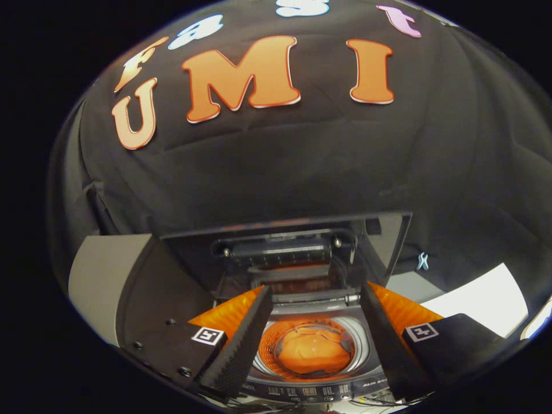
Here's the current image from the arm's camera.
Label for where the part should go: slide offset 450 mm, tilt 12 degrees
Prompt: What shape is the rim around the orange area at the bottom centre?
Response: Round

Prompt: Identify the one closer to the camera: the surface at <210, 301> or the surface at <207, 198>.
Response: The surface at <210, 301>

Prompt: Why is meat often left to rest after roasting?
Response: Resting helps the meat keep its juices when it is cut.

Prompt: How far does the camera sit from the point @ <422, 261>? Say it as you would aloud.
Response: Eighty-three centimetres

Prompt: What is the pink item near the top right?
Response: A letter t

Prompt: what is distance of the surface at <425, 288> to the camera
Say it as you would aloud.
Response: Seventy-three centimetres

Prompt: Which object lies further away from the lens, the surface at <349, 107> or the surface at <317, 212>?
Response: The surface at <317, 212>

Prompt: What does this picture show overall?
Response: A wide-angle view past a gripper's two jaws toward a dark backdrop decorated with colourful lettering.

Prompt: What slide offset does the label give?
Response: 450 mm

